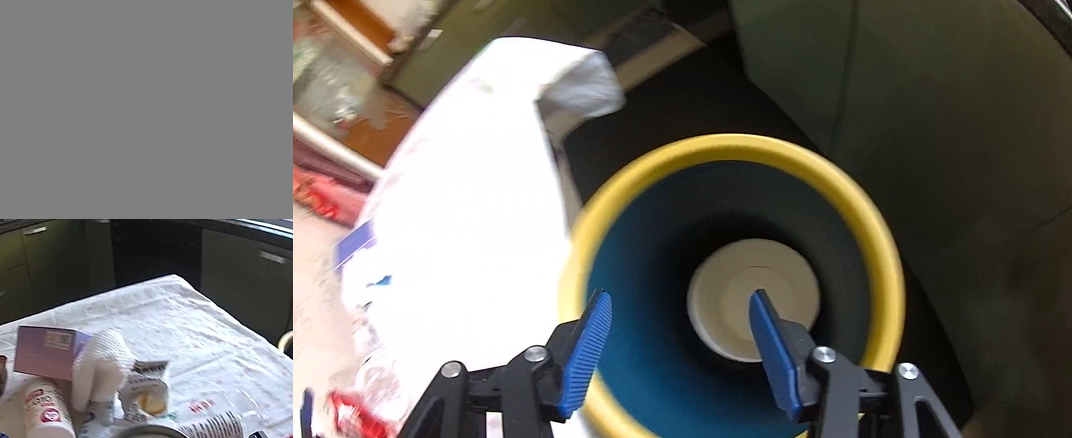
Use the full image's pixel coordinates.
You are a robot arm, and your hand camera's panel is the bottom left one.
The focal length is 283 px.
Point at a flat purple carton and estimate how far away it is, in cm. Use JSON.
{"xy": [47, 350], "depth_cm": 29.8}
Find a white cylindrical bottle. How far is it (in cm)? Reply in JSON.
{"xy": [48, 417], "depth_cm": 25.1}
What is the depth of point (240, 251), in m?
0.87
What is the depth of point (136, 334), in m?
0.44
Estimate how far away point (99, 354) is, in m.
0.28
